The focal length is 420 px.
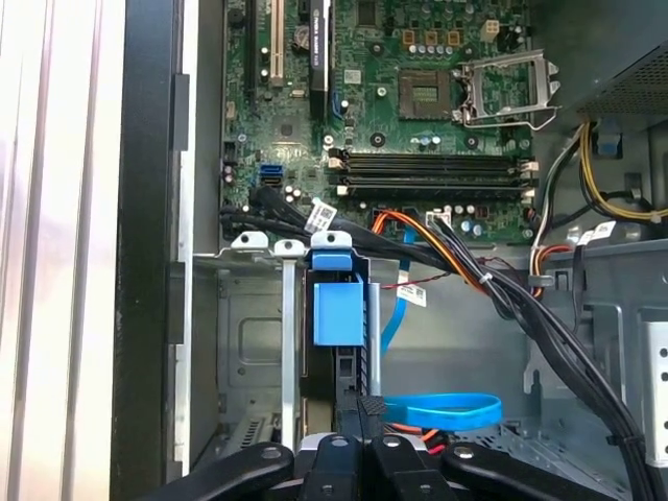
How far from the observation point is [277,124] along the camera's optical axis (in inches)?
12.83

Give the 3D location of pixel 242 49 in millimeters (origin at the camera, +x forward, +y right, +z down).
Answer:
(328, -71, -165)

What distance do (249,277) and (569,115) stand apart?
277mm

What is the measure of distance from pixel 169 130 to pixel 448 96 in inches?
9.59

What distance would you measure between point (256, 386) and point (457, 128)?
0.26m

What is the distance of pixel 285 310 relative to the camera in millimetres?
180

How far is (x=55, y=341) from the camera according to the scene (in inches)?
12.79

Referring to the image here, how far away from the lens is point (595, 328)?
26.1cm

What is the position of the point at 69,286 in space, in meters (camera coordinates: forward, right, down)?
(0.328, -0.210, 0.024)

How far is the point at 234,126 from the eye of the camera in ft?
1.06

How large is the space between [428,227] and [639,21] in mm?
166

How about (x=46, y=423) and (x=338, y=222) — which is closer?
(x=338, y=222)

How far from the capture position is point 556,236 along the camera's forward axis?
0.33 meters

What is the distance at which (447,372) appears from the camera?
337mm

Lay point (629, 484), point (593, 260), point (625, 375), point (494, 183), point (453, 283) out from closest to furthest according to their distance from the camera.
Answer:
point (629, 484) < point (625, 375) < point (593, 260) < point (494, 183) < point (453, 283)

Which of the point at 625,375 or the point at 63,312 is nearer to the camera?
the point at 625,375

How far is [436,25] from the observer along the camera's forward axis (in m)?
0.33

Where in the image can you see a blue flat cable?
(438, 409)

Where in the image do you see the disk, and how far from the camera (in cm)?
(340, 308), 17.7 cm
